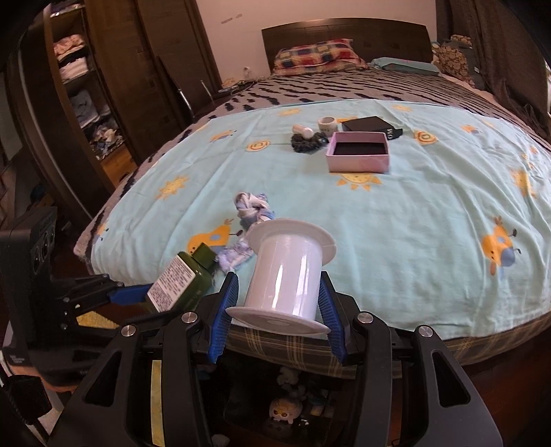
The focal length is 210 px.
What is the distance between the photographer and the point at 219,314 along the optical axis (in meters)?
0.080

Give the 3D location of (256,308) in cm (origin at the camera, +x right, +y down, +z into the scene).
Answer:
(-0.7, 3.1, 7.7)

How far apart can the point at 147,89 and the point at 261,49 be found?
3.468 ft

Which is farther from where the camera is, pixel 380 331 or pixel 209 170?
pixel 209 170

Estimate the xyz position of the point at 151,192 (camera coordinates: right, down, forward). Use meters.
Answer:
(-0.225, -0.061, 0.336)

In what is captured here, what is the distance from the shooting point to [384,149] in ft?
0.798

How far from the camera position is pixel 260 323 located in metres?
0.087

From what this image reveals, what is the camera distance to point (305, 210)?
0.207 metres

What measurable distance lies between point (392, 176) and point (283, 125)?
280 mm

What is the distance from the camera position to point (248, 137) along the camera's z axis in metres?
0.408

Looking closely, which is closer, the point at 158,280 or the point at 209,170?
the point at 158,280

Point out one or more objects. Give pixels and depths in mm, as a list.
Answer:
- white spool [286, 275]: 87 mm

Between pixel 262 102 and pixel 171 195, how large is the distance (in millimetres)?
558

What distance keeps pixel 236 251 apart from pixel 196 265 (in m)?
0.038

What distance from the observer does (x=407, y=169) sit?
215 mm

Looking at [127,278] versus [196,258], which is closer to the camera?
[196,258]

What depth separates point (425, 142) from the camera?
0.806 ft

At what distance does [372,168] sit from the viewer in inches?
8.76
